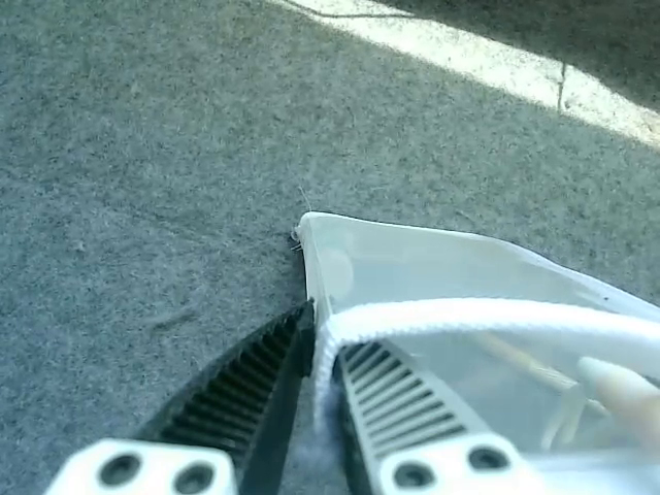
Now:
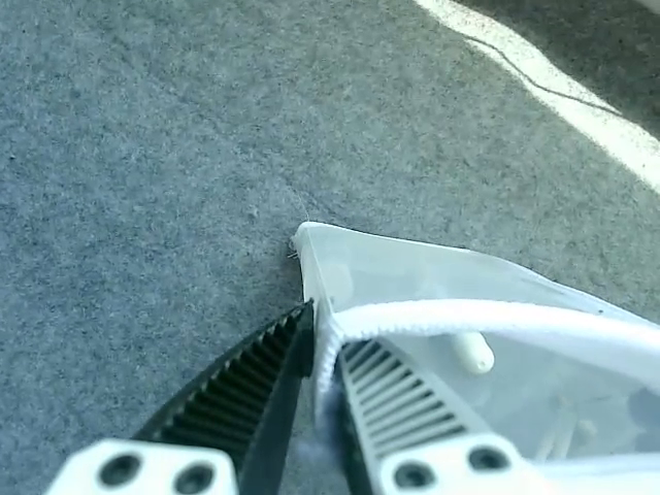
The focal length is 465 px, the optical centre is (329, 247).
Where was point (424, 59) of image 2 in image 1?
[202, 27]
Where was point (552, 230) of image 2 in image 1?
[380, 154]
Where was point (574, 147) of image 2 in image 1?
[378, 65]
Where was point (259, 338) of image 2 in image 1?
on the gripper
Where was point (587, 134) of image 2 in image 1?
[386, 47]
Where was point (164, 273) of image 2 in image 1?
[10, 342]
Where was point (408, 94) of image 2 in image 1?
[198, 69]
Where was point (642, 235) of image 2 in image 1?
[466, 127]
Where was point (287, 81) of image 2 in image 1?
[68, 100]
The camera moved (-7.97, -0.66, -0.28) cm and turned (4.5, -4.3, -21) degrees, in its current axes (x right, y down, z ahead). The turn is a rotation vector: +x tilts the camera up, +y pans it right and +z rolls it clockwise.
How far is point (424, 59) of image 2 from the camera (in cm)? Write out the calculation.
Match in image 1: (202, 27)
Lens distortion: small
Without the rotation = (202, 27) rotated by (-4.5, 4.3, 21) degrees = (318, 49)
Disparity in x = 318 - 424 = -106 px
Pixels from centre = 318 - 329 = -11 px
Depth = (focal length * move right - pixels from centre * move ahead) / disparity = (465 * (-7.97) - (-11) * (-0.28)) / (-106) = (-3706.05 - 3.08) / (-106) = -3709.13 / (-106) = 35.0 cm
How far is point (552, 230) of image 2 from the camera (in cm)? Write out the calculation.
Match in image 1: (380, 154)
Lens distortion: small
Without the rotation = (380, 154) rotated by (-4.5, 4.3, 21) degrees = (438, 220)
Disparity in x = 438 - 552 = -114 px
Pixels from centre = 438 - 329 = 109 px
Depth = (focal length * move right - pixels from centre * move ahead) / disparity = (465 * (-7.97) - 109 * (-0.28)) / (-114) = (-3706.05 - (-30.52)) / (-114) = -3675.53 / (-114) = 32.2 cm
